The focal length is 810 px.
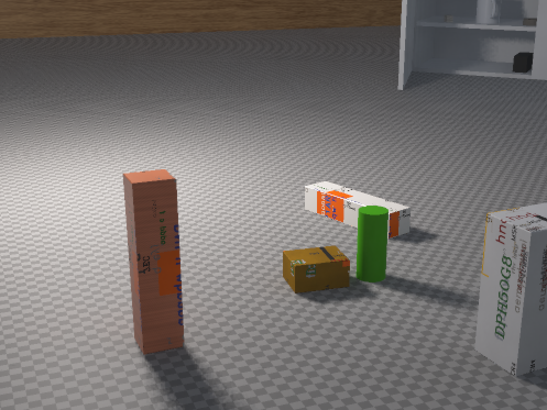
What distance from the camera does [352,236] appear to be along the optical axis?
1.17 m

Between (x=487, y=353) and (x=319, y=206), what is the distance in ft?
1.60

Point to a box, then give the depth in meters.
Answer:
[538,285], 0.757 meters

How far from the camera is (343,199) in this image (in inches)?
47.60

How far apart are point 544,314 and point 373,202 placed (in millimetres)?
446

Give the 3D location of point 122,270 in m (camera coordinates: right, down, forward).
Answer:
(-0.193, 0.085, 1.049)

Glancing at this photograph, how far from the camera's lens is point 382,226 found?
0.99 meters

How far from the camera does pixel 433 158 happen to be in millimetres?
1587

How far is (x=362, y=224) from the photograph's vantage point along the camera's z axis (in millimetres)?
990

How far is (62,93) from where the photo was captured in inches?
89.15

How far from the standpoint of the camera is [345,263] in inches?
38.64

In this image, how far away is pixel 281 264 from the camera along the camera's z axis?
106.6 cm

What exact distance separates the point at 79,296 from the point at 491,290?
483 mm

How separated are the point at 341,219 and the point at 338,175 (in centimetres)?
26.6

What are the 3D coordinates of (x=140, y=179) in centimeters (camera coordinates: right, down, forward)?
(-12.8, -2.4, 79.0)

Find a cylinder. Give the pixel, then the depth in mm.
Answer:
(372,243), 991 mm
